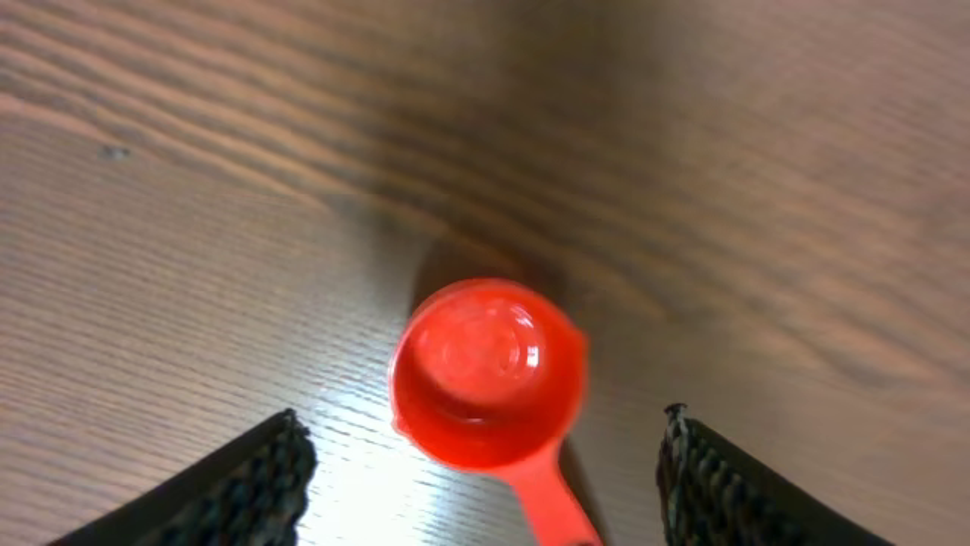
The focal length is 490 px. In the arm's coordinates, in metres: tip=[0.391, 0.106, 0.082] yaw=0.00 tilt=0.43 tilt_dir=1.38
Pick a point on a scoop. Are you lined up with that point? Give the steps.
Scoop: at (490, 355)
Going straight down, the gripper lands at: (466, 357)
Gap right in the picture ≈ 0.009 m
Gap up in the picture ≈ 0.000 m
Picture right, in the arm's axes = (cos(yaw), sin(yaw)) = (cos(0.00), sin(0.00)) = (1.000, 0.000)
Picture up, in the arm's axes = (-sin(yaw), cos(yaw)) = (0.000, 1.000)
Move = gap right · picture right + gap up · picture up = 0.009 · (1.000, 0.000) + 0.000 · (0.000, 1.000) = (0.009, 0.000) m
New position = tip + move = (0.391, 0.106) + (0.009, 0.000) = (0.400, 0.106) m
Distance to move = √(0.009² + 0.000²) = 0.009 m
Lined up (within 0.02 m)? 0.009 < 0.02, so yes
